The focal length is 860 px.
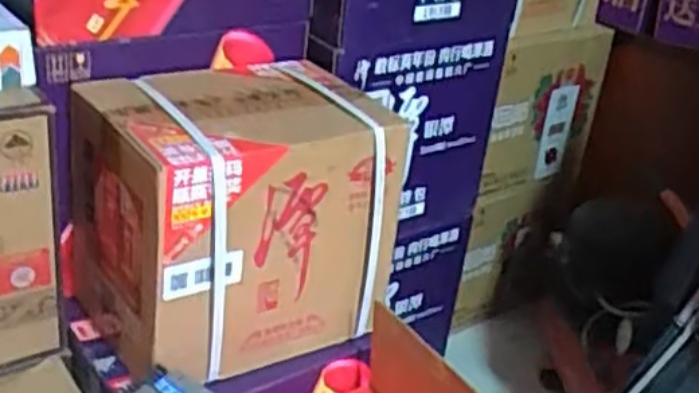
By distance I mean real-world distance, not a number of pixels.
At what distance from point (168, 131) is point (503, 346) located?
955 mm

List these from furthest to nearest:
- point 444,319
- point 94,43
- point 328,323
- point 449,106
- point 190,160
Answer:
point 444,319 → point 449,106 → point 328,323 → point 94,43 → point 190,160

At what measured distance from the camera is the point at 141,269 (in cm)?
88.6

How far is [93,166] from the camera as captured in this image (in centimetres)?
90.1

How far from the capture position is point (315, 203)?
934 mm

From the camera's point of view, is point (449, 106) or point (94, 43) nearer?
point (94, 43)

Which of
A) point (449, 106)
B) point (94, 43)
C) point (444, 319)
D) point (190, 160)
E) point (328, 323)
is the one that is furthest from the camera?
point (444, 319)

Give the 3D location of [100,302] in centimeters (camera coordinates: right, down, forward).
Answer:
(-29.2, 12.4, 101.1)

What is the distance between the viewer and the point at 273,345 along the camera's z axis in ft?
3.271

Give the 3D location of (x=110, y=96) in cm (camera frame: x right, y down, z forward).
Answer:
(-24.9, -10.5, 89.9)

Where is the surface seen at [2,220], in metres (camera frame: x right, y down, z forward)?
(-0.352, 0.024, 0.876)

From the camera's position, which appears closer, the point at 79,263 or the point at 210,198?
the point at 210,198

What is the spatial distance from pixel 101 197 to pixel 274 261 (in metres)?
0.196

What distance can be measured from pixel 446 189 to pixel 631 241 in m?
0.320

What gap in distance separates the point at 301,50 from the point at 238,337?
38.3cm

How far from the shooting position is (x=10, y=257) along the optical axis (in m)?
0.899

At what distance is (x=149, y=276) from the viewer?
0.870 m

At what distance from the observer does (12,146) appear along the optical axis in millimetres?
837

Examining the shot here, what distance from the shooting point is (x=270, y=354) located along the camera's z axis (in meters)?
1.000

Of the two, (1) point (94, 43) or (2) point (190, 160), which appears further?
(1) point (94, 43)

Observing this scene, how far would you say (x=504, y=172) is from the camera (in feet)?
4.915

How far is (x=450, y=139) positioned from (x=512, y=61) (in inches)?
7.41

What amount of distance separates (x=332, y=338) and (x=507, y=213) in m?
0.627
